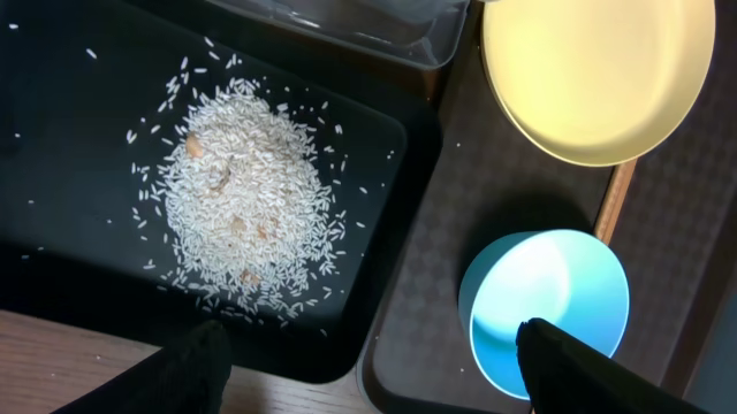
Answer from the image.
Fingertips to the yellow plate @ (597, 62): how far?
=> Something like 28.9 centimetres.
Is 10 centimetres more than the distance from the fingertips to the light blue bowl @ (546, 275)? Reply YES or NO.
=> NO.
